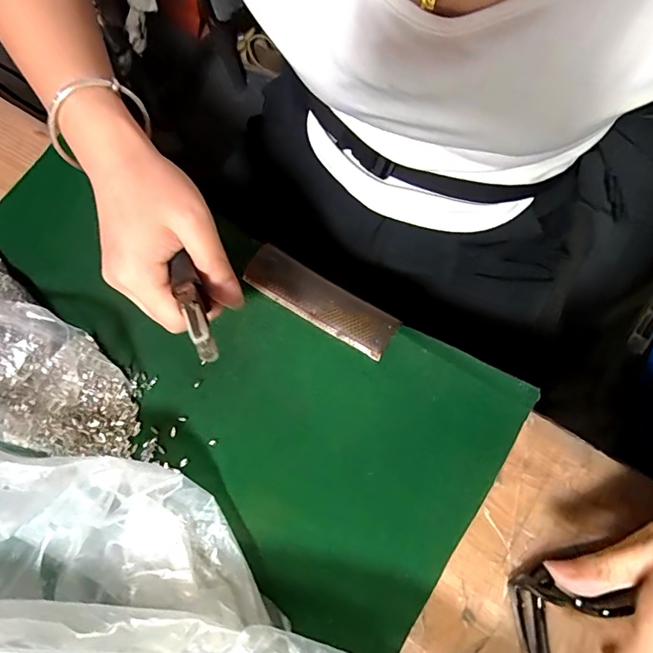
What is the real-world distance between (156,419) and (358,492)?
14.7 cm

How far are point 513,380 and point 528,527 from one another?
9.5 cm

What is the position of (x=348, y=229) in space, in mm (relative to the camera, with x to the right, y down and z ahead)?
(21, -92, 443)

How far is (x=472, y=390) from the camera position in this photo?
31.9cm

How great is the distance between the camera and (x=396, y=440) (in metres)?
0.32

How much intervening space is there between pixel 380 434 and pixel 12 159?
1.209 ft

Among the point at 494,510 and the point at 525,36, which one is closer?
the point at 525,36

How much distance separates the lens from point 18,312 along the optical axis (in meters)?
0.33

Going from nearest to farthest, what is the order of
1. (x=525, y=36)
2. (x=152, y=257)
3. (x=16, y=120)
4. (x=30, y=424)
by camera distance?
(x=525, y=36) < (x=152, y=257) < (x=30, y=424) < (x=16, y=120)

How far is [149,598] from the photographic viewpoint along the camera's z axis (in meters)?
0.28

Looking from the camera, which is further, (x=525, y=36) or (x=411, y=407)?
(x=411, y=407)

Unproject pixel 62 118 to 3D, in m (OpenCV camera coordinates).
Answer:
(-0.145, -0.114, 0.256)

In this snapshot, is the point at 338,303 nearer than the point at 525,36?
No

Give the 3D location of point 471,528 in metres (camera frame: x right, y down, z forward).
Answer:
(0.094, 0.130, 0.301)

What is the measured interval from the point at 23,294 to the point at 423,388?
29.3 cm

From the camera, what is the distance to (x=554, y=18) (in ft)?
0.64

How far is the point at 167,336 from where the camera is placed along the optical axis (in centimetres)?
34.3

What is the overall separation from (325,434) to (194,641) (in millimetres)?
137

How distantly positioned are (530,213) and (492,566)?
29.3 cm

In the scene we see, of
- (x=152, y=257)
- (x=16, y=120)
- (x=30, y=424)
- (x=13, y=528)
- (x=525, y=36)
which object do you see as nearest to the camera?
(x=525, y=36)

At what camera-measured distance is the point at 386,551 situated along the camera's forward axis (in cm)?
29.6

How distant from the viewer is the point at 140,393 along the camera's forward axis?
12.84 inches

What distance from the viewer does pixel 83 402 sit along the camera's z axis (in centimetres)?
31.7
